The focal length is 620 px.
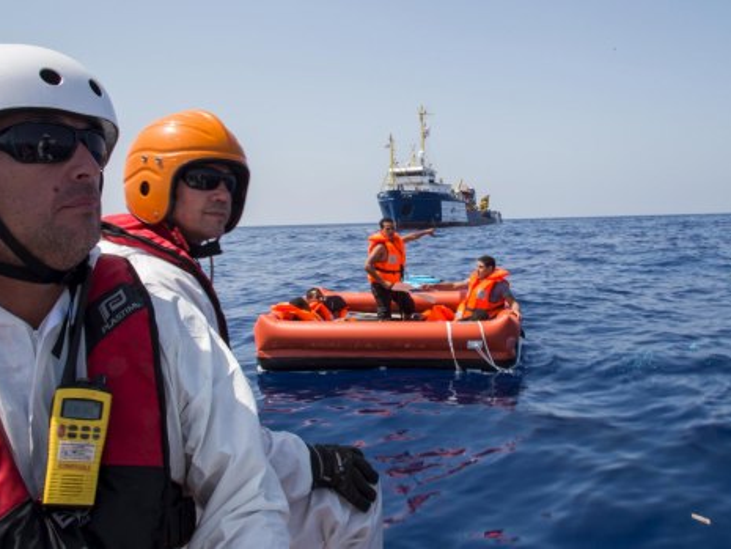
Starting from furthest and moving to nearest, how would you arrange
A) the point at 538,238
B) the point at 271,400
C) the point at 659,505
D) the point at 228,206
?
1. the point at 538,238
2. the point at 271,400
3. the point at 659,505
4. the point at 228,206

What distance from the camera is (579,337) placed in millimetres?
9913

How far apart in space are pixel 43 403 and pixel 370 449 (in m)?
4.24

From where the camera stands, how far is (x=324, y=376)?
8.41 meters

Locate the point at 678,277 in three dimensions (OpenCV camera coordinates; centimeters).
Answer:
(847, 9, 1677)

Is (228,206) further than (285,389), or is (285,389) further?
(285,389)

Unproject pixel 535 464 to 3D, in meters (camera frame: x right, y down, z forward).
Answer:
(1.38, 1.54, 5.03)

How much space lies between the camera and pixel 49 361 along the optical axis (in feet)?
5.58

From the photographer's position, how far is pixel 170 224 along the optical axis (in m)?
2.54

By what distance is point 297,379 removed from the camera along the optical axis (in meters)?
8.33

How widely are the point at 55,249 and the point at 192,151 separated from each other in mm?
843

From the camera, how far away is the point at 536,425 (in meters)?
5.94

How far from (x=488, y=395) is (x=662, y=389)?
189 cm

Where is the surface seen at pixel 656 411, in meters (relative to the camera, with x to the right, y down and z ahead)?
(2.85, 1.34, 6.07)

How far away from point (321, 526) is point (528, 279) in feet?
54.7

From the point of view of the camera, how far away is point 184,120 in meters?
2.50

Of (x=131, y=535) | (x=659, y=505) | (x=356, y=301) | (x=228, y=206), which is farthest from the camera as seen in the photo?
(x=356, y=301)

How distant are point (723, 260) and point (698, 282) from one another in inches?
253

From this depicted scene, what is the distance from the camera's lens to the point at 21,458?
158cm

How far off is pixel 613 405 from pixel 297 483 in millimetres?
4996

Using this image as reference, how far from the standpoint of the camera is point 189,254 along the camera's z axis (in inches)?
99.7

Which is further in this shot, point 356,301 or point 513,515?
point 356,301

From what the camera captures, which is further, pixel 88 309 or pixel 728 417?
pixel 728 417
